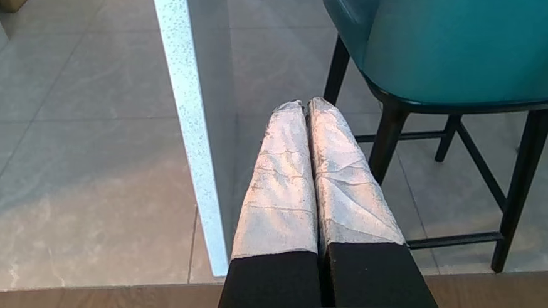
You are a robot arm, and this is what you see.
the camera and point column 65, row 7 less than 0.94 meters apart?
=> No
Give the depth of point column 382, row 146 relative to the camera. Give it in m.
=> 0.733 meters
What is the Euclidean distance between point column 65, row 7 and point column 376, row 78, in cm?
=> 191.6 centimeters
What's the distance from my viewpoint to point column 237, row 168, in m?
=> 1.259 meters
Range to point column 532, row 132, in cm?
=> 74.7 centimeters
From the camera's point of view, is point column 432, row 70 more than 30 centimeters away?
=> Yes
